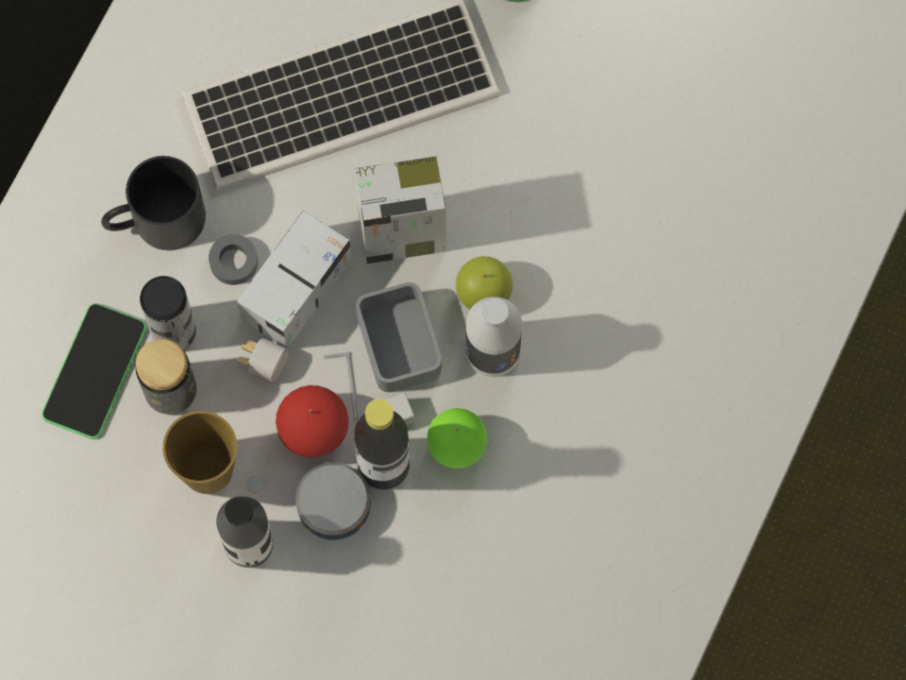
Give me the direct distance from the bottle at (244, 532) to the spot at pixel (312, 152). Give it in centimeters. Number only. 51
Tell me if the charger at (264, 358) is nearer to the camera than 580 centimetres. yep
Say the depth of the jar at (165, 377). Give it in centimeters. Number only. 317
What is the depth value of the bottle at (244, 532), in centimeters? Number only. 310
